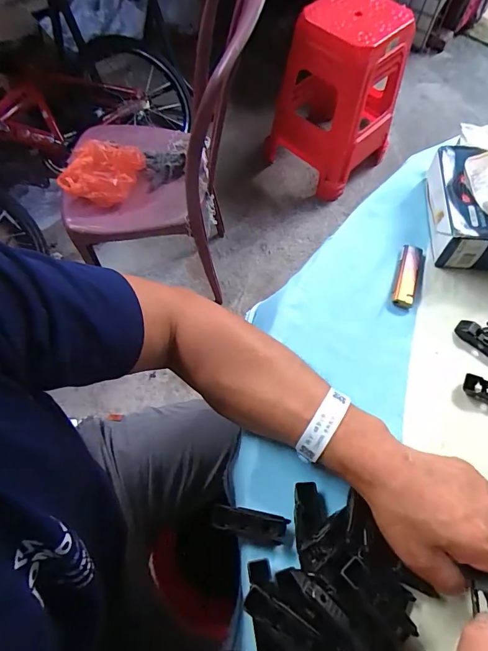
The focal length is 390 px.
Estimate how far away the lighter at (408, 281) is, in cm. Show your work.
Endpoints: (414, 246), (400, 308)
Real size ≈ 7.1 cm
Apparent size = √((414 - 400)² + (308 - 246)²) = 64 px
Distance = focal length · real size / apparent size = 390 · 7.1 / 64 = 43.3 cm
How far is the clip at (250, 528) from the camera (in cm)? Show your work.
Endpoints: (211, 516), (286, 534)
Real size ≈ 6.7 cm
Apparent size = √((286 - 211)² + (534 - 516)²) = 77 px
Distance = focal length · real size / apparent size = 390 · 6.7 / 77 = 33.9 cm
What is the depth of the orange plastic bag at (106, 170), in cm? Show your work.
Endpoints: (131, 146), (98, 206)
Real size ≈ 17.5 cm
Apparent size = √((131 - 98)² + (206 - 146)²) = 68 px
Distance = focal length · real size / apparent size = 390 · 17.5 / 68 = 100.4 cm
